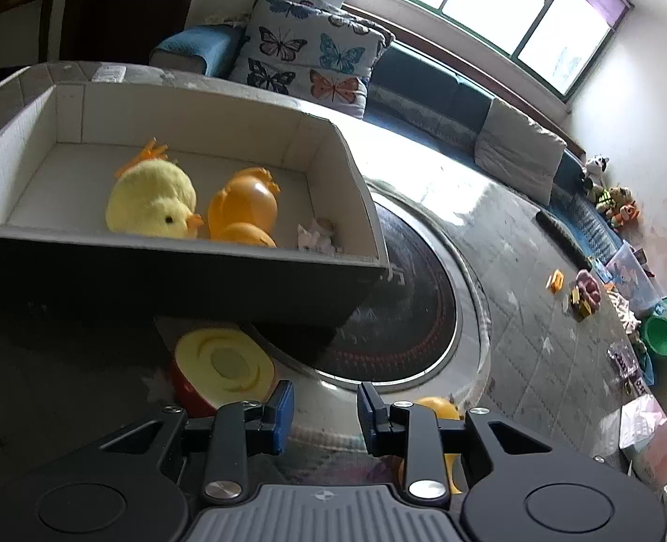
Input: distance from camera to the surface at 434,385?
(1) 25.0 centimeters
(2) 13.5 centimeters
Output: (1)
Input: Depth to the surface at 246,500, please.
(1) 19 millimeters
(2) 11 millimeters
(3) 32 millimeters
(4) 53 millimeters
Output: (4)
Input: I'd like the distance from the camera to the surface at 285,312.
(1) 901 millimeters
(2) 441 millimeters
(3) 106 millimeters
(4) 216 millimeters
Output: (4)
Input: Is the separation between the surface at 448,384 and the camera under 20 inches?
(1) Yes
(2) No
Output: (1)
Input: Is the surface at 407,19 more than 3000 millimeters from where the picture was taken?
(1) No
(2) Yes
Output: (1)
